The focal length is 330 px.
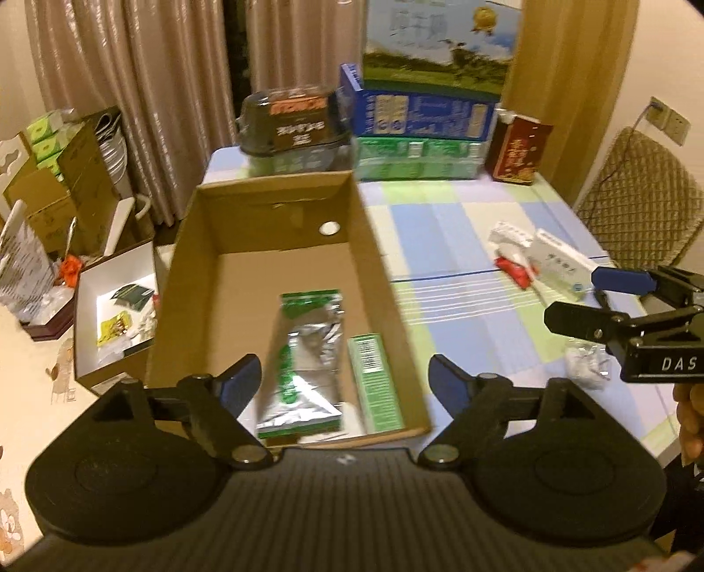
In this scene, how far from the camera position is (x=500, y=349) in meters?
0.390

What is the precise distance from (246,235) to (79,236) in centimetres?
80.1

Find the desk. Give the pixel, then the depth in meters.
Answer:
(462, 317), 0.425 meters

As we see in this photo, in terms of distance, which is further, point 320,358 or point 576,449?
point 320,358

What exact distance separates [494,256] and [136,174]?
163.1 centimetres

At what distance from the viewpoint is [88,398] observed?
55.2 cm

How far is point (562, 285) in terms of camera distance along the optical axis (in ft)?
1.470

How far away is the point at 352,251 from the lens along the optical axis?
478 millimetres

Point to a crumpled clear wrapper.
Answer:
(584, 365)

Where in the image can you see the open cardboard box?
[373,273]

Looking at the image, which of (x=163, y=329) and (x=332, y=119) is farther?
(x=332, y=119)

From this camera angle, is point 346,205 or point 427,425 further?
point 346,205

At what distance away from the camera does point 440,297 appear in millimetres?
447

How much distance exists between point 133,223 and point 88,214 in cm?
35.5

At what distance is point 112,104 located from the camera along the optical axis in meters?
1.097

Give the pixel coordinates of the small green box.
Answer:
(373,378)

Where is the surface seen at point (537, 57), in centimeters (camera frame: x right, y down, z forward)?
(50.5, -58.5, 60.6)

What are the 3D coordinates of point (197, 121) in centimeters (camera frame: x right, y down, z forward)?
(-71.5, -76.2, 133.3)

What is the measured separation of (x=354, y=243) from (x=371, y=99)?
0.266m

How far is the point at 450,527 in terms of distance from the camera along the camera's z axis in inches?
1.56

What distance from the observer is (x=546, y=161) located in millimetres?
878
